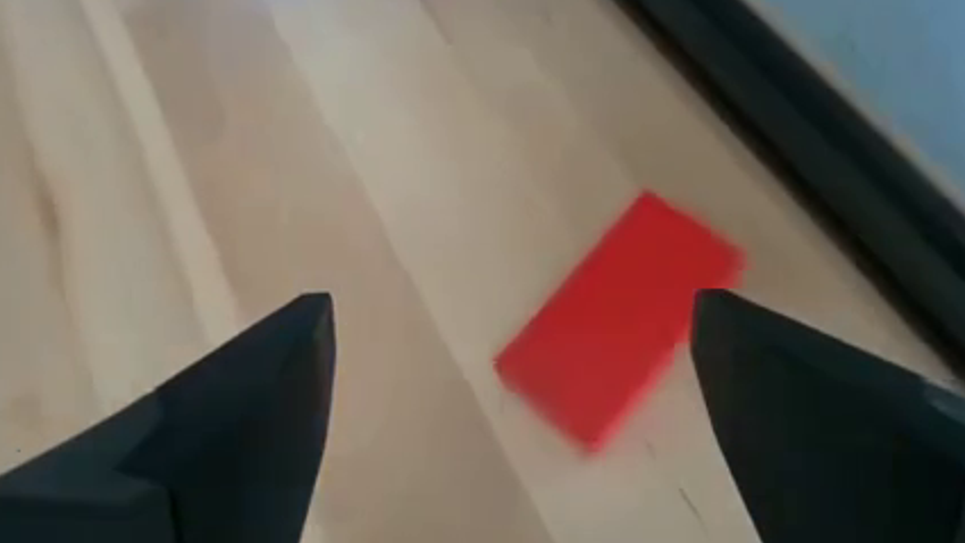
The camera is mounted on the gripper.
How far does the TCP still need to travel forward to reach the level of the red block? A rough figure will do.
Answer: 6 cm or so.
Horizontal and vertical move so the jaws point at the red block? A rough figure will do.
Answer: Jog 3 cm right and 4 cm down.
